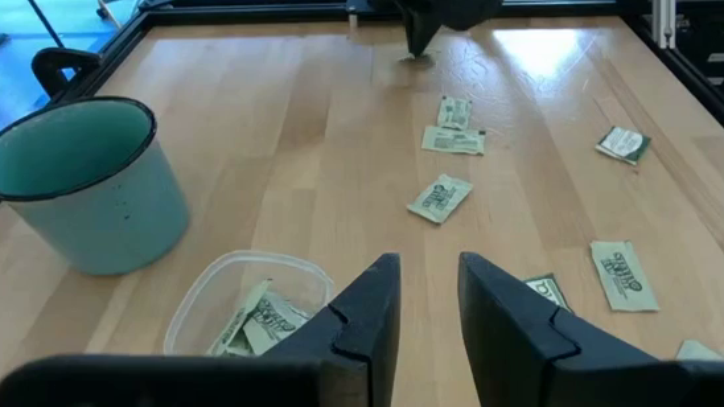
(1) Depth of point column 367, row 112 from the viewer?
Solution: Approximately 0.47 meters
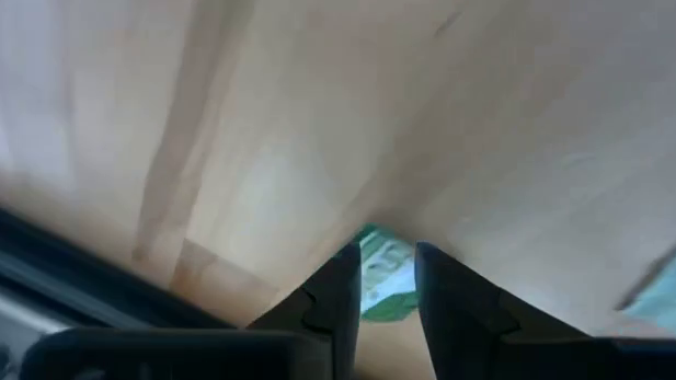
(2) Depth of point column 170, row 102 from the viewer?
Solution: Approximately 0.11 meters
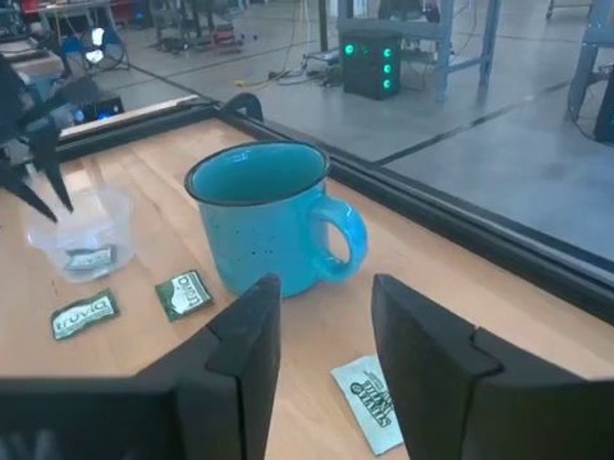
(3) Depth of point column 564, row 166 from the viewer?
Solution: Approximately 2.25 meters
